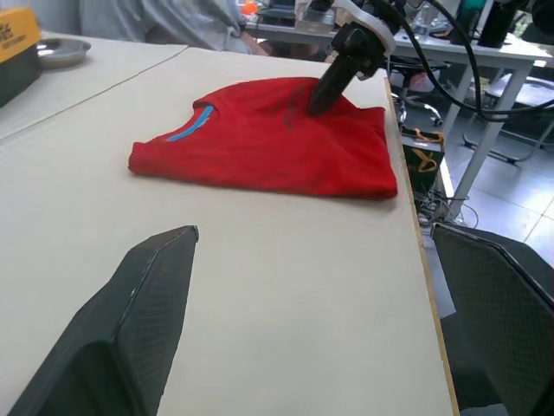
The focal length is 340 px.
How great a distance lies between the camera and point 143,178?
0.294 m

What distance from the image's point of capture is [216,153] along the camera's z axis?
1.058 feet

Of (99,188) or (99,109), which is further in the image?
(99,109)

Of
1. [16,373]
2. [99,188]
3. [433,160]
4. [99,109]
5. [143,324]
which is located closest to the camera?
[143,324]

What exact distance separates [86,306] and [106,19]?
1.076 metres

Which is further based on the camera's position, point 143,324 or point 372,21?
point 372,21

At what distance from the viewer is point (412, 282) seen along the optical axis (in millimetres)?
212

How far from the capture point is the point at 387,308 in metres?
0.195

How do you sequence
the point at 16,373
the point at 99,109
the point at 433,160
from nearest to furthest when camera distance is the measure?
the point at 16,373, the point at 99,109, the point at 433,160

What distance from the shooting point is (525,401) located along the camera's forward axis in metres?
0.063

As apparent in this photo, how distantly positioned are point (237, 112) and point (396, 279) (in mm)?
272

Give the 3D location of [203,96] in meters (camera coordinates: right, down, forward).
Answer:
(-0.102, -0.153, 0.471)

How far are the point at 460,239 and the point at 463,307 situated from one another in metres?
0.017

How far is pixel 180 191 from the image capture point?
0.912 feet

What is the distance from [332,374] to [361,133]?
0.853ft

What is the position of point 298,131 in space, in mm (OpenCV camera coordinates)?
(22, -82, 367)

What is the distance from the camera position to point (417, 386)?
15.8 centimetres

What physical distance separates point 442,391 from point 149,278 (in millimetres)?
155

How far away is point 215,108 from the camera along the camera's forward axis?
405 millimetres

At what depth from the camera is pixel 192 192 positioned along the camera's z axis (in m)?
0.277

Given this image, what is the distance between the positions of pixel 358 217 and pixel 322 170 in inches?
2.49

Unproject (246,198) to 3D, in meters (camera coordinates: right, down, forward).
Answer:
(-0.025, -0.007, 0.273)
